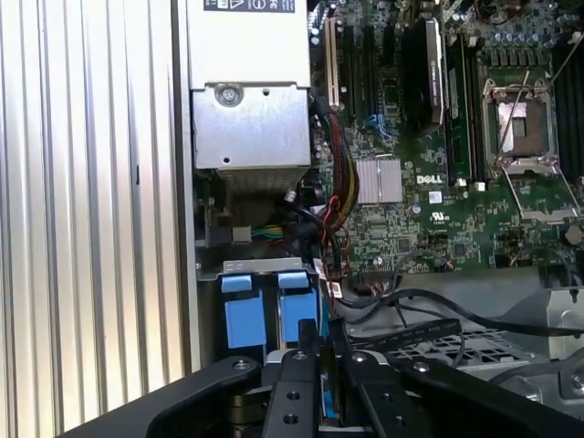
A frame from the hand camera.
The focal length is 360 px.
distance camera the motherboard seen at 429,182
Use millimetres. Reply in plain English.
357 mm or so.
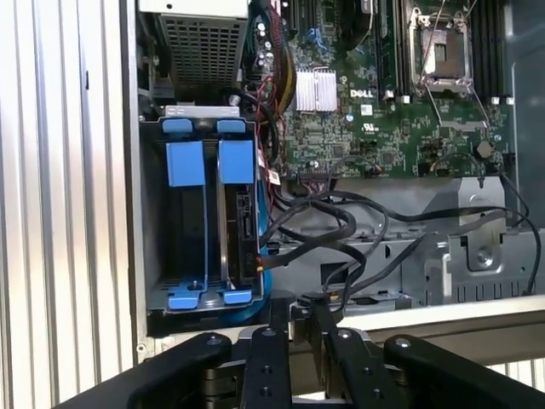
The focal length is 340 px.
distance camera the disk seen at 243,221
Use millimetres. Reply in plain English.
211 mm or so.
